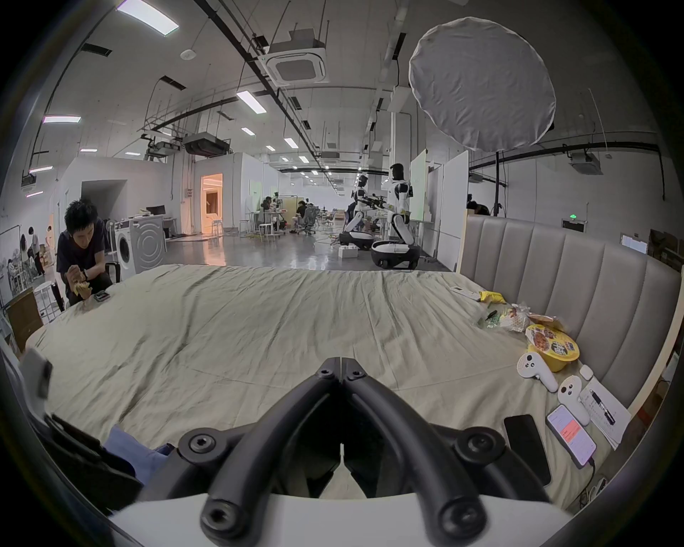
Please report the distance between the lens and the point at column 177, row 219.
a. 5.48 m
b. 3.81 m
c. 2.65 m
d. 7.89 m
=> a.
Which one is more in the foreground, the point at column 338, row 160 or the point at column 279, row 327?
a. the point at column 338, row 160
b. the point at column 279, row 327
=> b.
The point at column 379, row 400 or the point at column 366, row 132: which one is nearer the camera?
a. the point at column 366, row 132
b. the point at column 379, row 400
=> b.
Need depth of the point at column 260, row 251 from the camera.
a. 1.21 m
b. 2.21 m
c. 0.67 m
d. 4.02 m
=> d.
